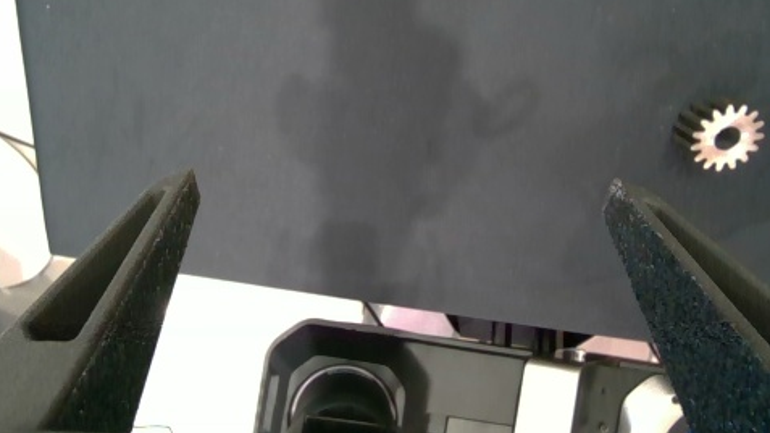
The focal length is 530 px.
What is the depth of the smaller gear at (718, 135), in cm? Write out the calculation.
True size ≈ 4.1 cm
Edge pixels: (716, 105), (722, 169)
Apparent size = √((722 - 716)² + (169 - 105)²) = 64 px
Distance from the camera = focal length × true size / apparent size = 530 × 4.1 / 64 = 34.0 cm
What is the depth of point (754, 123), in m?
0.316
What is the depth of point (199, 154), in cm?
36.6
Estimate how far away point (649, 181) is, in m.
0.359
